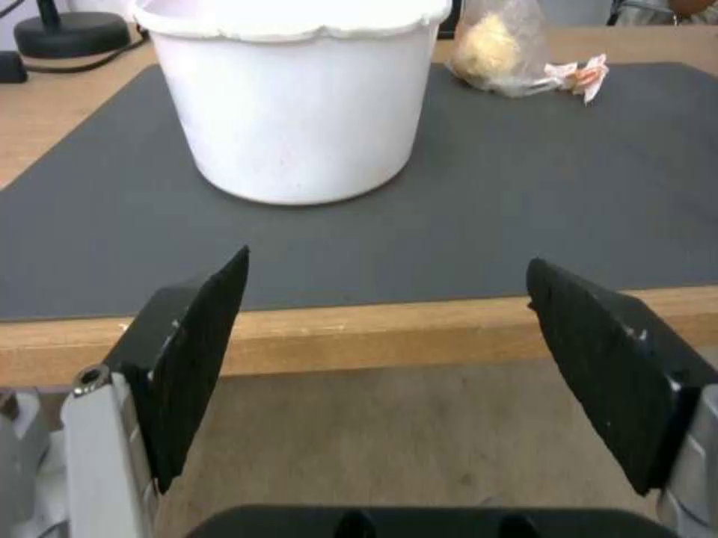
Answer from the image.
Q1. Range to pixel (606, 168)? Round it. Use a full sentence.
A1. Measured from the camera, pixel (606, 168) is 30 centimetres away.

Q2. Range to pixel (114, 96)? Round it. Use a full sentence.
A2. Measured from the camera, pixel (114, 96) is 40 centimetres away.

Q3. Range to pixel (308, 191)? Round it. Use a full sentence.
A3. Measured from the camera, pixel (308, 191) is 24 centimetres away.

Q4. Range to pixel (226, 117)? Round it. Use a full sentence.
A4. Measured from the camera, pixel (226, 117) is 22 centimetres away.

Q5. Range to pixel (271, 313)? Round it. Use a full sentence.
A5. Measured from the camera, pixel (271, 313) is 19 centimetres away.

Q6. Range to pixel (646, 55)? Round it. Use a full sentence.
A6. Measured from the camera, pixel (646, 55) is 57 centimetres away.

